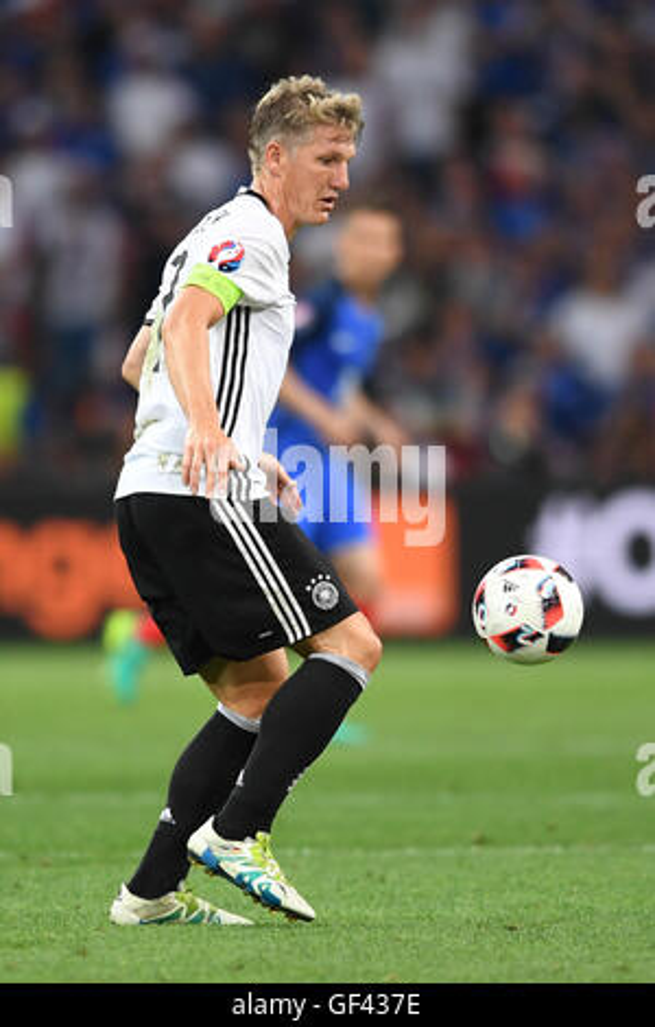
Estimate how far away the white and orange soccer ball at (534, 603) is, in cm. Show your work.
Edge pixels: (471, 609), (584, 609)
Physical span ≈ 30.0 cm
Apparent span = 584 - 471 = 113 px
Focal length ≈ 4290 px
Distance from the camera = focal length × physical span / apparent span = 4290 × 30.0 / 113 = 1138.9 cm
